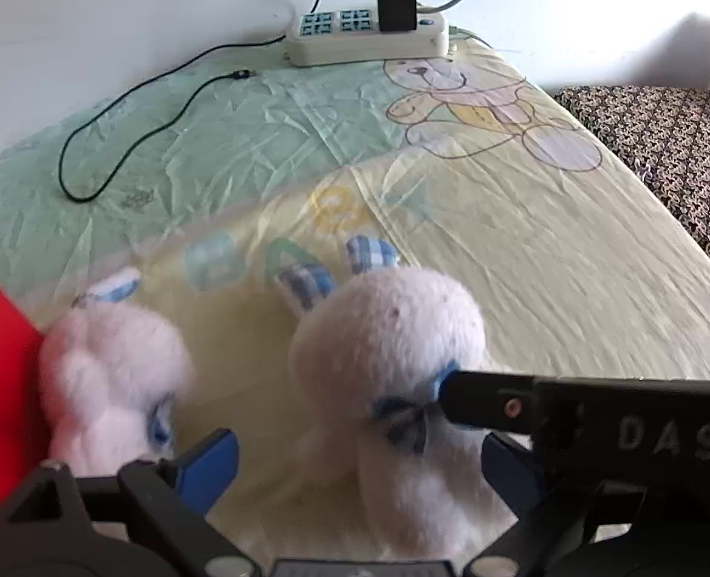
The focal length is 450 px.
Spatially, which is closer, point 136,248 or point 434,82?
point 136,248

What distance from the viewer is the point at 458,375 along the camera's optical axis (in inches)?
5.41

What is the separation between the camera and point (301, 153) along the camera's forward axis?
335 mm

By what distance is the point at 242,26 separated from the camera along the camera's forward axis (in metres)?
0.47

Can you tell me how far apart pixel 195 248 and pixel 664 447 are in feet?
0.91

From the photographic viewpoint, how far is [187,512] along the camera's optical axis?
0.07m

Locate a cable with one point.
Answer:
(156, 130)

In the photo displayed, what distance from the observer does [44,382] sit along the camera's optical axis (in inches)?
6.03

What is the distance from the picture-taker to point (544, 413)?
0.09 metres

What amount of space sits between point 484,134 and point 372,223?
0.437ft

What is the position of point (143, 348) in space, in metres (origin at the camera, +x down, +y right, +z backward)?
(0.022, -0.084, -0.165)

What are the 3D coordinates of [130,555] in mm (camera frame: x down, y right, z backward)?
(40, -35, -54)

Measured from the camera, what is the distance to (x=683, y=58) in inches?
26.80

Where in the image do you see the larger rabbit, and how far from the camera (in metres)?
(392, 384), 0.156 metres

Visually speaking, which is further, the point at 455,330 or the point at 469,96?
the point at 469,96

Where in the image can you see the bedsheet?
[562,263]

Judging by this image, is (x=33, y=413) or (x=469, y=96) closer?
(x=33, y=413)

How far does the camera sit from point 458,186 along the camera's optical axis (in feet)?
0.99

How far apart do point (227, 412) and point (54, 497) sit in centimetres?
14.1

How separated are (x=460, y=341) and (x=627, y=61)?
2.706 feet

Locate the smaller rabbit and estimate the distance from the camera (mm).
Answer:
(113, 378), 150 mm
